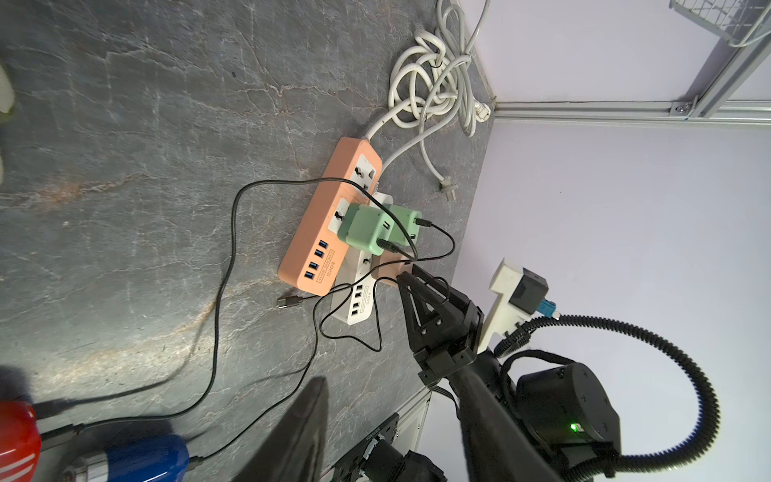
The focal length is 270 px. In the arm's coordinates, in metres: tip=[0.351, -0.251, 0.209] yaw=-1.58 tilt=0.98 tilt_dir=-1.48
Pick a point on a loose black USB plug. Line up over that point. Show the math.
Loose black USB plug: at (290, 302)
Where the gripper would land: (168, 254)
Error right in the image: about 0.088 m
Error up in the image: about -0.087 m
Image right, in the arm's axes = (cos(yaw), sin(yaw)) = (cos(-1.58), sin(-1.58)) = (-0.009, -1.000)
Image up, in the arm's axes = (-sin(yaw), cos(yaw)) = (1.000, -0.009)
Move = error right * image right + error up * image up = 0.088 * (-0.009, -1.000) + (-0.087) * (1.000, -0.009) = (-0.088, -0.087) m
New position = tip + move = (0.351, -0.251) + (-0.088, -0.087) = (0.263, -0.338) m
Distance to move = sqrt((-0.088)^2 + (-0.087)^2) = 0.124 m
Already lined up (within 0.02 m)? 0.124 >= 0.02, so no
